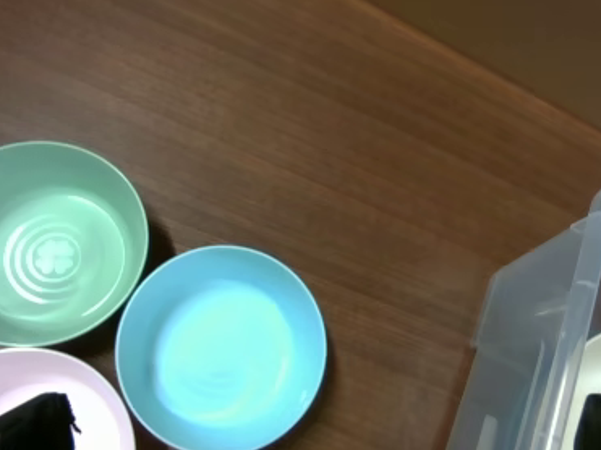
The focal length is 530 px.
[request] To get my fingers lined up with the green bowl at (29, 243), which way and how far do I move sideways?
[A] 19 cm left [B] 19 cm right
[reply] A
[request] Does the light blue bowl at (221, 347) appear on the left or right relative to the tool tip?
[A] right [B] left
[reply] B
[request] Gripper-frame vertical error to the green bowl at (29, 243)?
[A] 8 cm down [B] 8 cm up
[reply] A
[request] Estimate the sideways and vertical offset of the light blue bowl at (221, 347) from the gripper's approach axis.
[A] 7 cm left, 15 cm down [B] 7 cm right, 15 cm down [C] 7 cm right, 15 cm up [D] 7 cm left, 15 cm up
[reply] A
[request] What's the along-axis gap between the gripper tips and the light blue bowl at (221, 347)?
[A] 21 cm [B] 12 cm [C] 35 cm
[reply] A
